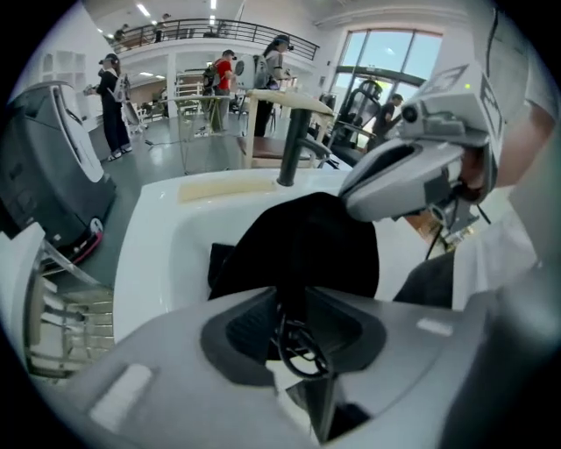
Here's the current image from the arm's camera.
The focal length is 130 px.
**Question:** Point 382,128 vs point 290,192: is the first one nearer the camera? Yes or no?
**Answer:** No.

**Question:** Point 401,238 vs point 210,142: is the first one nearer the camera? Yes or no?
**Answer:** Yes.

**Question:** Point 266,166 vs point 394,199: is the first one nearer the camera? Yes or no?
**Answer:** No.

